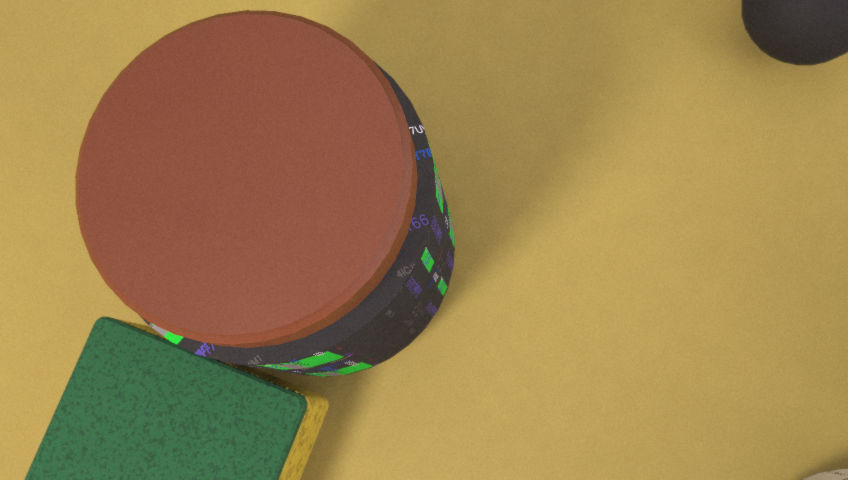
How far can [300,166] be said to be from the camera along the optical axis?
19.8 cm

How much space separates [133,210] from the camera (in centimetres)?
20.0

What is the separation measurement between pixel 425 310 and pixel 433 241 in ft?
0.14

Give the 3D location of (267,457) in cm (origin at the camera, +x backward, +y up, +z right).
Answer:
(-25.3, -6.5, -4.7)

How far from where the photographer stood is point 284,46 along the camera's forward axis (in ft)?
0.67

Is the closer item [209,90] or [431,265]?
[209,90]

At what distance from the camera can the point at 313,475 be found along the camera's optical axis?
0.29m

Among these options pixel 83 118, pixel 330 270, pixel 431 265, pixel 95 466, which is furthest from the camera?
pixel 83 118

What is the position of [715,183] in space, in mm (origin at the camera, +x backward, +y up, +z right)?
(-294, 20, 102)

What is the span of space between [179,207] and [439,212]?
7.0 centimetres

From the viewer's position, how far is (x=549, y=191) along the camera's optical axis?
29.9 cm

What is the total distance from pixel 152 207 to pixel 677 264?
0.18 m

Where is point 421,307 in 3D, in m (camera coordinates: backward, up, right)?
(-0.255, -0.020, -0.001)

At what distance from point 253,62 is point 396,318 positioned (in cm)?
7.8

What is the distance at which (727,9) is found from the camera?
1.003ft

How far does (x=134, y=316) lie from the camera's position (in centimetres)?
30.6

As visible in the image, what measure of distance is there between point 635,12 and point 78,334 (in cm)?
23.5

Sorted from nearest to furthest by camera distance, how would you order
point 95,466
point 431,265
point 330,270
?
point 330,270 → point 431,265 → point 95,466

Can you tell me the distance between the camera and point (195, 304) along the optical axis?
0.19 meters

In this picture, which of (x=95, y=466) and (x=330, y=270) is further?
(x=95, y=466)

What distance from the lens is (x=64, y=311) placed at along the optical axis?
30.9 cm

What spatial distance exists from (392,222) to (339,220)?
0.040 ft

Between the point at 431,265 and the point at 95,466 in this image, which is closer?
the point at 431,265
